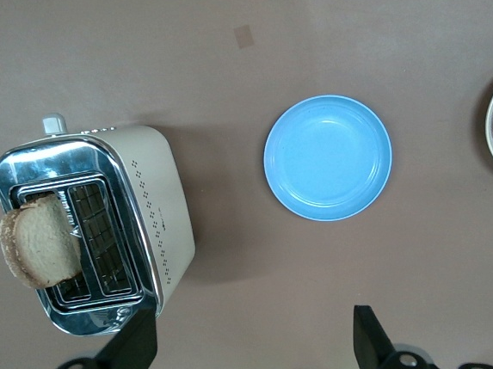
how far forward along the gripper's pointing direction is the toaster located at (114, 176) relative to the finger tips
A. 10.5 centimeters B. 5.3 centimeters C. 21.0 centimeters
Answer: C
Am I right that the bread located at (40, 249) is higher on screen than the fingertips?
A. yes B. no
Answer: A
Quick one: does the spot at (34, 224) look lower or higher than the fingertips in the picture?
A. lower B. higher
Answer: B
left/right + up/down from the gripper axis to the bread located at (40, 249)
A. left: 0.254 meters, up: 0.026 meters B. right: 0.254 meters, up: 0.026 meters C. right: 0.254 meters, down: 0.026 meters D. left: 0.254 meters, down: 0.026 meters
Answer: D
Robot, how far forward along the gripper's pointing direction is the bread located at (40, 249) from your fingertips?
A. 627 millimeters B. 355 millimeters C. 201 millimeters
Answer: C
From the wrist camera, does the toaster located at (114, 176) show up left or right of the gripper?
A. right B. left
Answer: B
